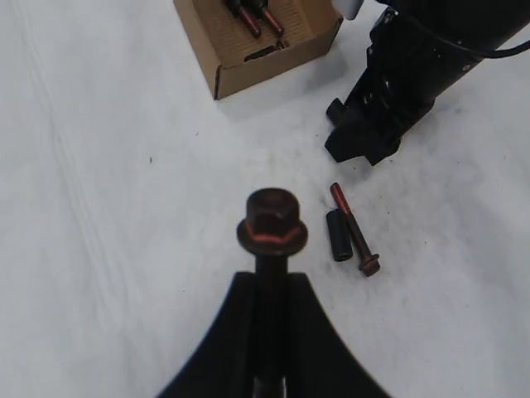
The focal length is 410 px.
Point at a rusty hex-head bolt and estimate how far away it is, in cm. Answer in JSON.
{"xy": [273, 230], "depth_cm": 10.0}
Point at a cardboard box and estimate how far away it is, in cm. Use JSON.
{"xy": [311, 25], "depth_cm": 42.1}
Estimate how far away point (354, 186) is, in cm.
38.6
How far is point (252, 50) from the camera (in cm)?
40.4
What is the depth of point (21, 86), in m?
0.368
